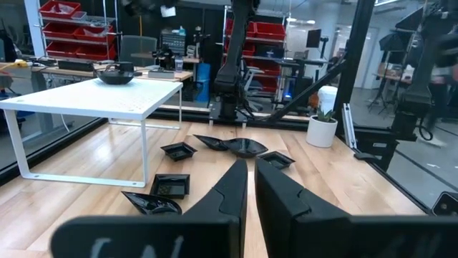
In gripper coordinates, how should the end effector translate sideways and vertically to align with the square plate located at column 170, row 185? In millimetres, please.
115 millimetres to the left, 167 millimetres down

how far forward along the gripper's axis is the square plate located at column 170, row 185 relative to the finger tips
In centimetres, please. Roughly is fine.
24 centimetres

